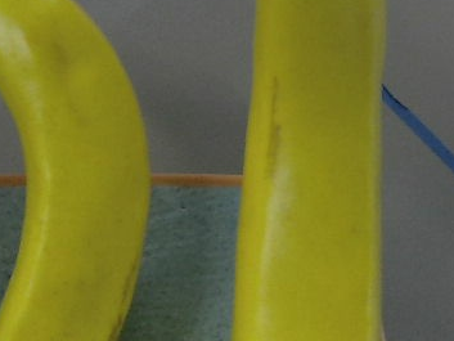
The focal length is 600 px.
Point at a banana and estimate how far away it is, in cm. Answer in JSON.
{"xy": [305, 308], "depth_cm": 13.4}
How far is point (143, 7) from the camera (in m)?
0.320
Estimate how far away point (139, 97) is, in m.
0.301
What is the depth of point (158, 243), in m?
0.230
